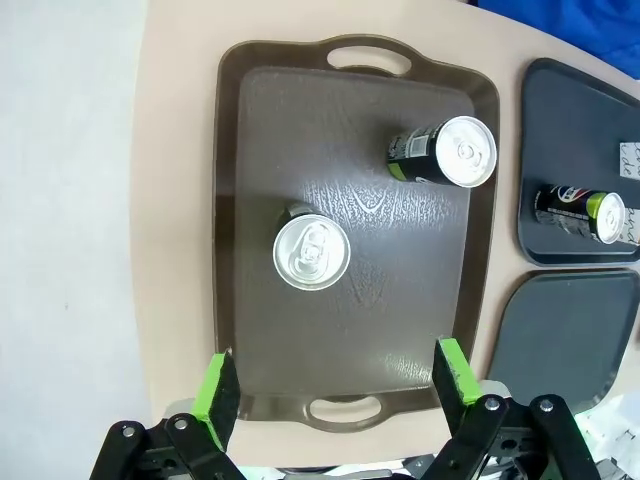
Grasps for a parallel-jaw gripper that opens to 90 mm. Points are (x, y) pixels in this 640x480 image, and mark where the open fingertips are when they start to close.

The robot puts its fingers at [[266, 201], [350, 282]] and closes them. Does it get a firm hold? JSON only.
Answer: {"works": true}

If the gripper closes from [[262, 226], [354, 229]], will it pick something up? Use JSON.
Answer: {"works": true}

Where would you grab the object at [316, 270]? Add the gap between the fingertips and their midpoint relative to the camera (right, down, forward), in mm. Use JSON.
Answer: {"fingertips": [[263, 266], [351, 223]], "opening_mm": 73, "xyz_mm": [-9, 0, 270]}

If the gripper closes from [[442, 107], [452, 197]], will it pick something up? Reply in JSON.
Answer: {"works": true}

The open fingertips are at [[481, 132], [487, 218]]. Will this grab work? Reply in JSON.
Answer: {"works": false, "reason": "slips"}

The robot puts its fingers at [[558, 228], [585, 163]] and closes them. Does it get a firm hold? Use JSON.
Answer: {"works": false, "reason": "slips"}

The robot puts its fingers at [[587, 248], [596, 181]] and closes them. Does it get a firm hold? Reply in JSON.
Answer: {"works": true}

